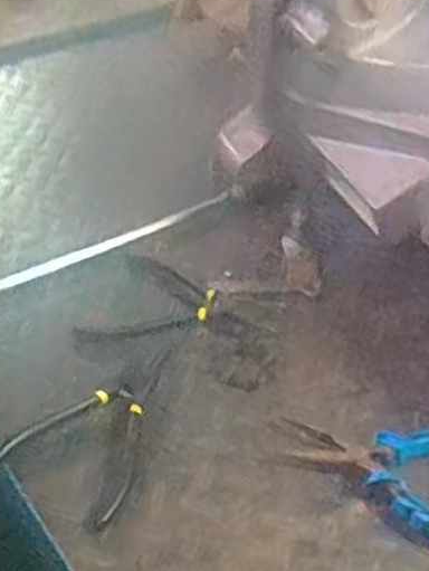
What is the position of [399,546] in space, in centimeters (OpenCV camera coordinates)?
(11.2, 15.9, 51.5)

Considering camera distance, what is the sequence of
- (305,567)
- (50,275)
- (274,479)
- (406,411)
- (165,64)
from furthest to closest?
(165,64) → (50,275) → (406,411) → (274,479) → (305,567)

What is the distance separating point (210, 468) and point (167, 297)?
0.167 meters

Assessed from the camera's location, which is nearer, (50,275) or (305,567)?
(305,567)

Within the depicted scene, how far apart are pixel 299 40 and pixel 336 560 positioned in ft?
1.173

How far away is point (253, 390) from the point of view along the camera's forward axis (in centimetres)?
61.4

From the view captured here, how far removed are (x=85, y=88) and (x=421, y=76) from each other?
42.6 cm

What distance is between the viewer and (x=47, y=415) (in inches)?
22.44

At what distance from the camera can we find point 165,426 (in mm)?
576

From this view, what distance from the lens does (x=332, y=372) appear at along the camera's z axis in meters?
0.631

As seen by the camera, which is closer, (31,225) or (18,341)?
(18,341)

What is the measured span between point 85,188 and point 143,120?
12.9 cm

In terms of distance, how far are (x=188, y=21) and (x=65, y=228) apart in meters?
0.335

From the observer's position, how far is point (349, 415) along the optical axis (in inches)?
23.76

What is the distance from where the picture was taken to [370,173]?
2.134 feet

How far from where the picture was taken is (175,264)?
2.337 ft

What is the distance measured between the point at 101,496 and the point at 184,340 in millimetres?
155

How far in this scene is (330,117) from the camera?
660 millimetres

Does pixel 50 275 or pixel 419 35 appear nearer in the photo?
pixel 419 35

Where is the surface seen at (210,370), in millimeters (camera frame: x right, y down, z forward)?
(-3, 62, 620)

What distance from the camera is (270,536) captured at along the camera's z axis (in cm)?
51.8

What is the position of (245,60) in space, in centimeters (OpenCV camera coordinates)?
(2.2, -17.0, 67.8)

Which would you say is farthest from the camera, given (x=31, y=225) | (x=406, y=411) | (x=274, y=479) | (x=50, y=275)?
(x=31, y=225)
